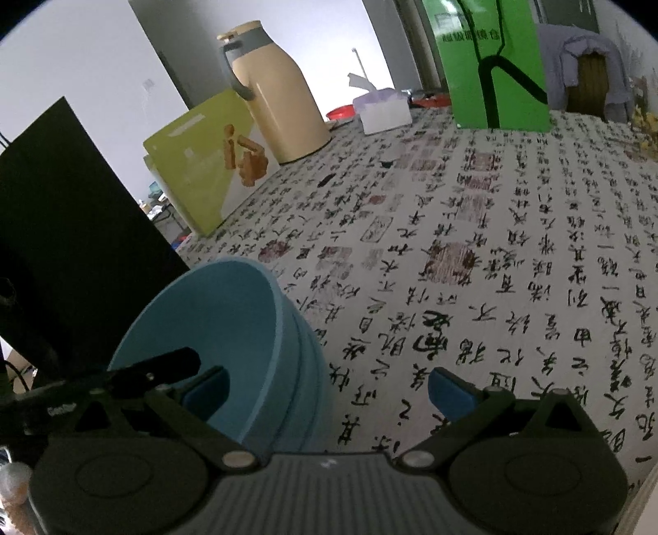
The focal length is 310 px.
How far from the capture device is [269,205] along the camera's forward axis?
479 millimetres

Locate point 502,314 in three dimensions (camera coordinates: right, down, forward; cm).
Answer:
(13.4, 1.3, 21.1)

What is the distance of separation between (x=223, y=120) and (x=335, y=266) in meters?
0.368

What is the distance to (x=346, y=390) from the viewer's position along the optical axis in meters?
0.222

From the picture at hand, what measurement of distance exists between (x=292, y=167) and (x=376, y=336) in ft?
1.453

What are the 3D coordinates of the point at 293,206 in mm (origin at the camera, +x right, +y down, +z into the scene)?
(-54, -135, 442)

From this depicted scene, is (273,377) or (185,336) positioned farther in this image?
(185,336)

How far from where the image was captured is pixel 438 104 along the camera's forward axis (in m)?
1.167

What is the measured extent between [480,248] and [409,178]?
0.173 meters

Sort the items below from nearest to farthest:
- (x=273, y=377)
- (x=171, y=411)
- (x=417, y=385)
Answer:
1. (x=171, y=411)
2. (x=273, y=377)
3. (x=417, y=385)

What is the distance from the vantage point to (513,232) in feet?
0.849

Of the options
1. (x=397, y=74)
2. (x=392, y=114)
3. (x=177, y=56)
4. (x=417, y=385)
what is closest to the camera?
(x=417, y=385)

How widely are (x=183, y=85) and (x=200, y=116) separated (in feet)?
14.210

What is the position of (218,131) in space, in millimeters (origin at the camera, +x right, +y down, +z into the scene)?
(-195, -289, 453)

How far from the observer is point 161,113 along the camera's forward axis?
2027 millimetres

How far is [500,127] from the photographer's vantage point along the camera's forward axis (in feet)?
1.331

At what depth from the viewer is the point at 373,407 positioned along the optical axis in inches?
8.06

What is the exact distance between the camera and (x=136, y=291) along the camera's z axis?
356 millimetres

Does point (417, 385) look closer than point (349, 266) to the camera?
Yes

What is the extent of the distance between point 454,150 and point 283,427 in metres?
0.447

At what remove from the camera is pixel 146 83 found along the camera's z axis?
1796mm

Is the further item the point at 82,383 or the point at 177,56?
the point at 177,56

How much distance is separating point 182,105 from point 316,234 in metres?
2.795
